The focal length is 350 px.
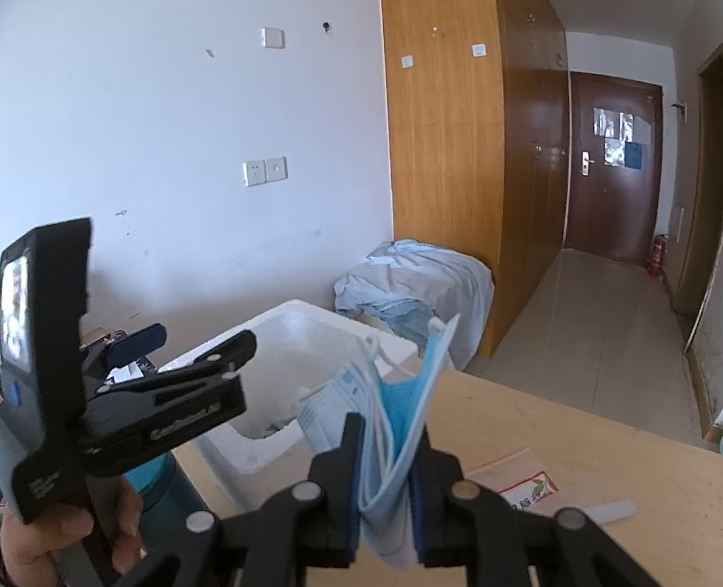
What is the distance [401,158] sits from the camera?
1652 millimetres

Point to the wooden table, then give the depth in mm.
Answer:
(641, 545), 193 mm

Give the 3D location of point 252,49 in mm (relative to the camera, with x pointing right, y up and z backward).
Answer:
(-391, 868, -970)

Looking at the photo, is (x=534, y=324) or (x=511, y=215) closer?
(x=511, y=215)

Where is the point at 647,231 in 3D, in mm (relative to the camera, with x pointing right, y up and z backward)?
(2970, 762, -2744)

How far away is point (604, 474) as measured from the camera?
290mm

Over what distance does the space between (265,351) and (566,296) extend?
102.70 inches

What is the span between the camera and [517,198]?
1.610 meters

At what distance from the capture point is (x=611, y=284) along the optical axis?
2522 mm

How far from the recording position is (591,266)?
294.7 cm

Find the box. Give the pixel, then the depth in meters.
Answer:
(292, 334), 0.379 meters

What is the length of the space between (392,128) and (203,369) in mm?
1715

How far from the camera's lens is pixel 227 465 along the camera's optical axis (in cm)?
19.7

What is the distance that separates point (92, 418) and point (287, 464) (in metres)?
0.128

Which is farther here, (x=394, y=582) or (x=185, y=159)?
(x=185, y=159)

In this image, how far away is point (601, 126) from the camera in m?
2.697

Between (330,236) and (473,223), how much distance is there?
656 millimetres

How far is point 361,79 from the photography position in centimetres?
140.5

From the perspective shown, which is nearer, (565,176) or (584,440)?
(584,440)
